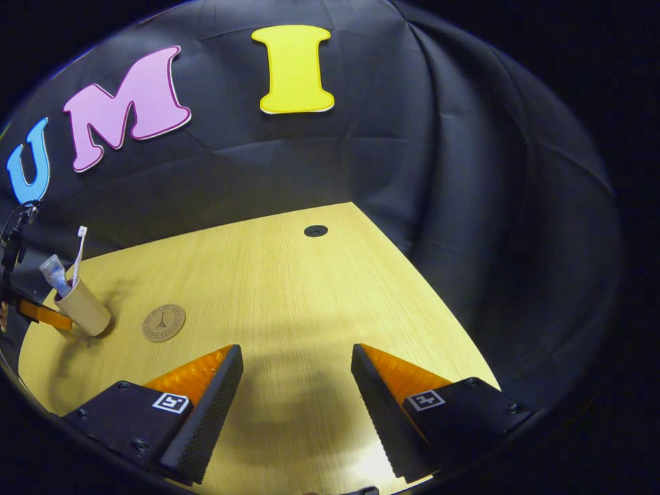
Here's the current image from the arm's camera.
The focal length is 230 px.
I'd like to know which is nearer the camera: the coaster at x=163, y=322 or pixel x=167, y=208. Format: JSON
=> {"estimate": "coaster at x=163, y=322"}
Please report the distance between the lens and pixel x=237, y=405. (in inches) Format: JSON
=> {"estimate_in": 6.6}
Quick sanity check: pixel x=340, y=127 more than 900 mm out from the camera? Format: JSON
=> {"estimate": false}
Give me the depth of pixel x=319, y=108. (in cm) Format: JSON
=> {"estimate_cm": 40.4}
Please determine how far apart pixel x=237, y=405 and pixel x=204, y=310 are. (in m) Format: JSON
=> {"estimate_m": 0.186}
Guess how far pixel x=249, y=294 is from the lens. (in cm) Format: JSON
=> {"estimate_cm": 33.2}
